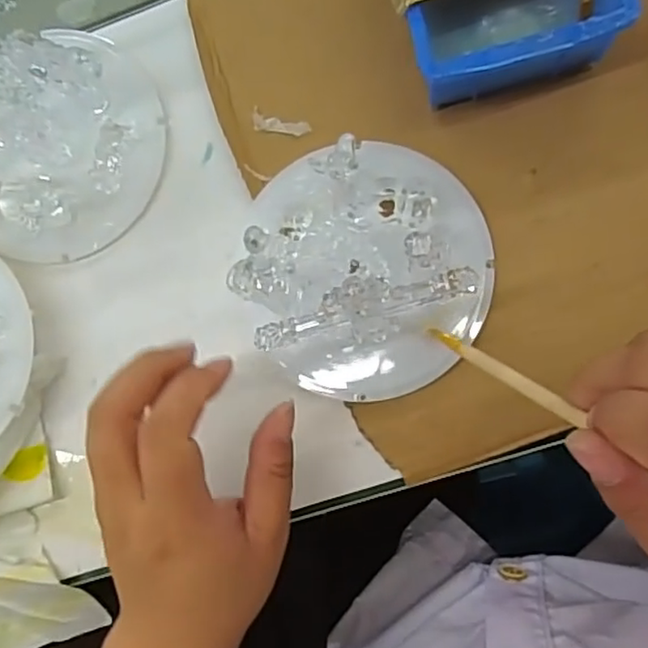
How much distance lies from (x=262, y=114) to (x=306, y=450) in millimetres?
181

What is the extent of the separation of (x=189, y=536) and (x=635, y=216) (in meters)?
0.26

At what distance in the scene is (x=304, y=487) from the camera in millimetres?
326

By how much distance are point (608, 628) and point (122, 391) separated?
7.89 inches

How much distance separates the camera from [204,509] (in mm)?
245

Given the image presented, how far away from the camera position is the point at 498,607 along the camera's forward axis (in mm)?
274

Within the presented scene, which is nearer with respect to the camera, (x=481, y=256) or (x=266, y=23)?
(x=481, y=256)

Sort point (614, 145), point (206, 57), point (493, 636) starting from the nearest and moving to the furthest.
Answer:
point (493, 636)
point (614, 145)
point (206, 57)

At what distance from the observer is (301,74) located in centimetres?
35.0

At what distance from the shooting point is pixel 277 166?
344mm

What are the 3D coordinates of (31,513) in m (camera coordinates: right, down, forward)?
(-0.159, 0.103, 0.351)

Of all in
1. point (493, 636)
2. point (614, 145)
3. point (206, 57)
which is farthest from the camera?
point (206, 57)

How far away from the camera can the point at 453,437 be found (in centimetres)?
32.0

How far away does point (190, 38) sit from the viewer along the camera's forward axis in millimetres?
361

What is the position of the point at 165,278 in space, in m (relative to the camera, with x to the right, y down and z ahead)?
(-0.087, -0.025, 0.352)

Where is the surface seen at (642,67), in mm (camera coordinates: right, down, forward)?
(157, -126, 317)

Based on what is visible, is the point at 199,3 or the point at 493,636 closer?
the point at 493,636

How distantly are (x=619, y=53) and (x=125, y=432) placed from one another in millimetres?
292

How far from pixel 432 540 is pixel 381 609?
0.181ft

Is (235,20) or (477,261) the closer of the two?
(477,261)

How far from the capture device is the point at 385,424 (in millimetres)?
328

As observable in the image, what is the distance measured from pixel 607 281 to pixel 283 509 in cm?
19.4

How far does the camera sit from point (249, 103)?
13.79 inches
